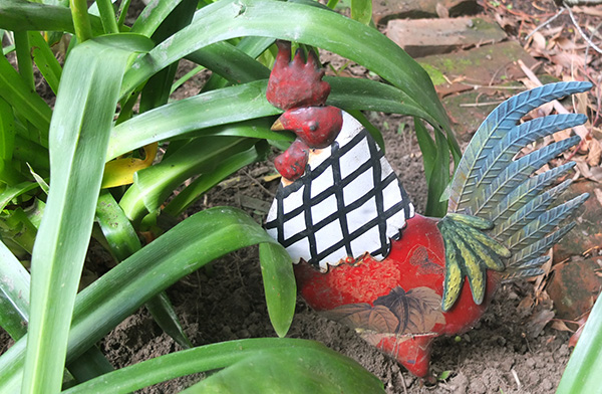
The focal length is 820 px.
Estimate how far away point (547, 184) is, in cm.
76.8
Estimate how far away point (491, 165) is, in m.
0.77
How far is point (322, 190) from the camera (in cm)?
78.9
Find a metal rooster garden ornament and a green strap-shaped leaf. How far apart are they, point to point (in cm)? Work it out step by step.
Metal rooster garden ornament: at (386, 229), depth ≈ 80.8 cm
Green strap-shaped leaf: at (248, 109), depth ≈ 78.2 cm
Gap in the image plane ≈ 17.8 cm
Depth gap = 80.8 − 78.2 = 2.6 cm
Total distance = √(gap in the image plane² + depth gap²) = √(17.8² + 2.6²) = 18.0 cm
